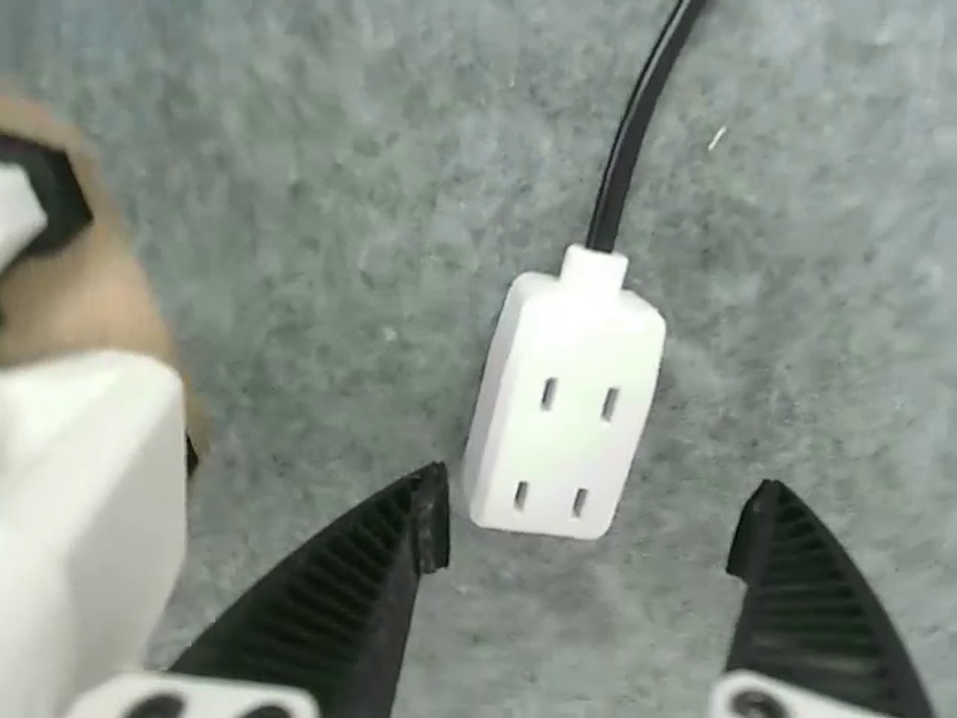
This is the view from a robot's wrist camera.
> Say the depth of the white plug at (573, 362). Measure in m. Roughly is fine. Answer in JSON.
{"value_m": 0.12}
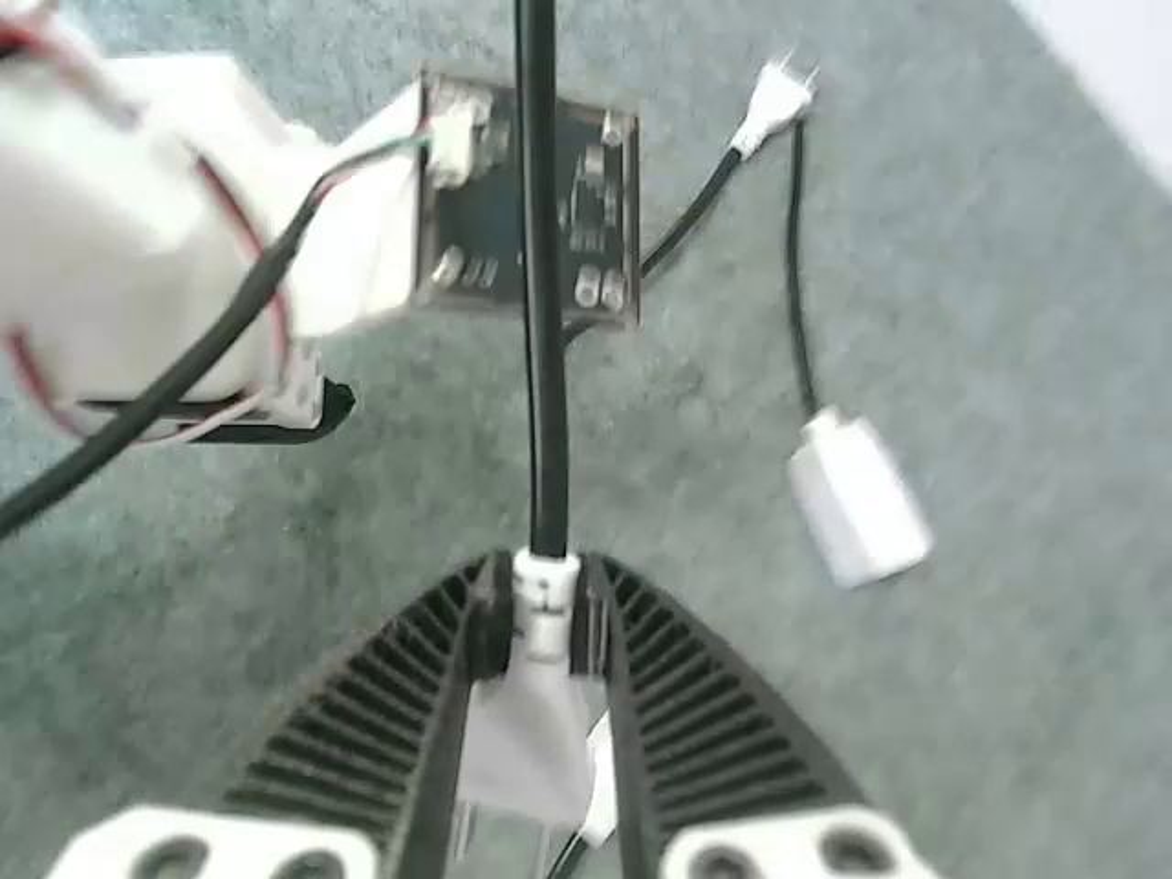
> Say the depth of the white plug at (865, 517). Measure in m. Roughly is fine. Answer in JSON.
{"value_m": 0.26}
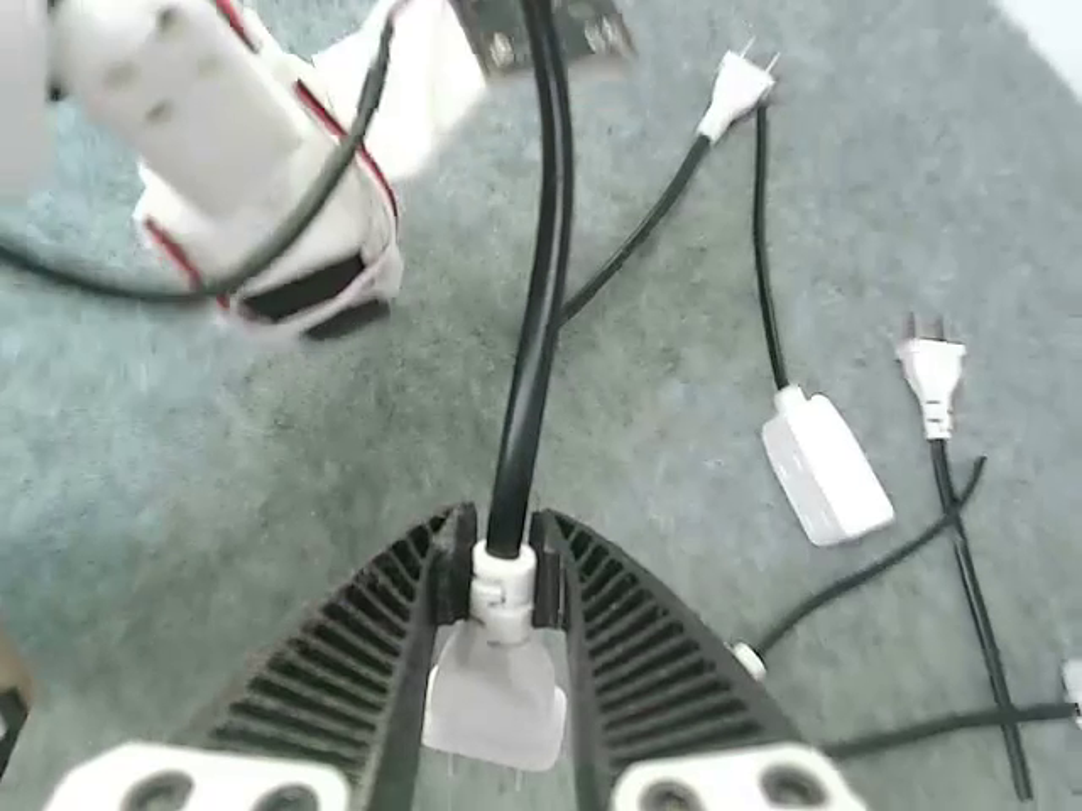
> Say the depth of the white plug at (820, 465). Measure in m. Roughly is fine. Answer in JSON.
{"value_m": 0.27}
